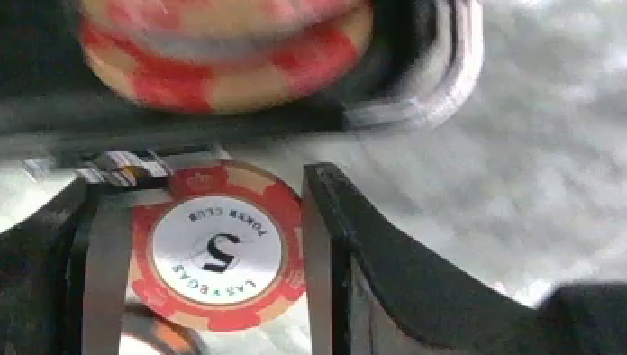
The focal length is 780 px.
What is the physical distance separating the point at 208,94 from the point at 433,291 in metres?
0.034

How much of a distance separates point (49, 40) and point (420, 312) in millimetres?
62

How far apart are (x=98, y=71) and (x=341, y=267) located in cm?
3.9

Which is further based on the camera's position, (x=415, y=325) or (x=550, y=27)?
(x=550, y=27)

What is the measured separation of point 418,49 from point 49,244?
0.177 ft

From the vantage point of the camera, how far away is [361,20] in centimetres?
10.0

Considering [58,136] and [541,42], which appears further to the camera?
[541,42]

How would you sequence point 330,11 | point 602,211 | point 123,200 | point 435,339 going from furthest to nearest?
1. point 602,211
2. point 123,200
3. point 330,11
4. point 435,339

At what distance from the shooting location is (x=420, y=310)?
0.079 metres

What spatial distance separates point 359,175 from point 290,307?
1.27 inches

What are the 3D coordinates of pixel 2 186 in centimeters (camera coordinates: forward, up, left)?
(15.1, -0.2, 6.1)

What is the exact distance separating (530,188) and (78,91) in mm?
94

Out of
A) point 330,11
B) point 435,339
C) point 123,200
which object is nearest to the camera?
point 435,339

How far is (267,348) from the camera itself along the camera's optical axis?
17.4 cm

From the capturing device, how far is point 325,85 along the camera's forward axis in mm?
102

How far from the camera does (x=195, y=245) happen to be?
6.11 inches

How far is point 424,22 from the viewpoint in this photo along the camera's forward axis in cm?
10.2

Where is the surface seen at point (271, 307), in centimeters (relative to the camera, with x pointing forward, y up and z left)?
(16.4, -2.6, 0.9)

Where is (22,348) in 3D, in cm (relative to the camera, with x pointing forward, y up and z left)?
(7.7, -1.7, 2.9)

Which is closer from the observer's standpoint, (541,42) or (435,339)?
(435,339)

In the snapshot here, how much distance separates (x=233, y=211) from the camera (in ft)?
0.500

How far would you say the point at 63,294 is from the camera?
3.69 inches

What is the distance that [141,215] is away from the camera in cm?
15.1
